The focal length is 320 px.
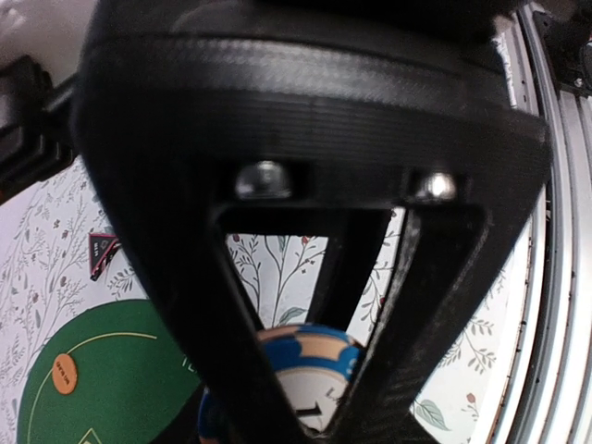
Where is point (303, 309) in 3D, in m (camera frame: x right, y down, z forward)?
(0.009, 0.074, 0.248)

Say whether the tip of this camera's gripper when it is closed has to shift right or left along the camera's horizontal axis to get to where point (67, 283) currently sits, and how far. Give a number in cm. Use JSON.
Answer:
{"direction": "left", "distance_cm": 29.1}

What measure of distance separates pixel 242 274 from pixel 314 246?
69 mm

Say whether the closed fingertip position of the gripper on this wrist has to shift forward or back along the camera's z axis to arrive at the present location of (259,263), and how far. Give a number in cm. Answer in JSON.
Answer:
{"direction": "forward", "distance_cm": 18.3}

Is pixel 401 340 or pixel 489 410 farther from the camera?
pixel 489 410

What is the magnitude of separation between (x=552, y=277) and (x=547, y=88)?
0.239 m

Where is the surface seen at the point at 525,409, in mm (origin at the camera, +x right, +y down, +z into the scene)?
(181, 149, 167)

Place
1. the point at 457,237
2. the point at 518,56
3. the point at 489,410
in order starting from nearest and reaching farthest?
the point at 457,237 < the point at 489,410 < the point at 518,56

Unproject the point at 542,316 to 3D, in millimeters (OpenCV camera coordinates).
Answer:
(211, 84, 201)

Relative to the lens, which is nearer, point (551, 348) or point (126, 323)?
point (551, 348)

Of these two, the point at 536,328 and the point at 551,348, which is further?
the point at 536,328

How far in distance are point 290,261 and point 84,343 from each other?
0.257 meters

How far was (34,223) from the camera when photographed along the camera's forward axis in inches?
16.15

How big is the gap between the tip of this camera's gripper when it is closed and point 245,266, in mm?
190

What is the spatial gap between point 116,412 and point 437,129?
0.350 meters

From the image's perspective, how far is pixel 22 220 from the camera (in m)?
0.429

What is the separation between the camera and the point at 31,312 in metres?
0.329

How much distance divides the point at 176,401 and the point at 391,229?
0.798 feet

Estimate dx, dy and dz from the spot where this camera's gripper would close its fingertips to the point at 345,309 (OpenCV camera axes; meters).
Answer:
(0.016, -0.023, 0.001)

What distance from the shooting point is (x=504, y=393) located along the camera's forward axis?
189 millimetres

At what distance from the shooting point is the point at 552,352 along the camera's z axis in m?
0.175

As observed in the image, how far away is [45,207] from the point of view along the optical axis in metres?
0.417

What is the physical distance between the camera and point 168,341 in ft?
0.861

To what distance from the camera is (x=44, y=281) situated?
34.6 cm

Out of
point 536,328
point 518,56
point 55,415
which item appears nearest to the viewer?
point 536,328

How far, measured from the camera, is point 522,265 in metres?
0.221
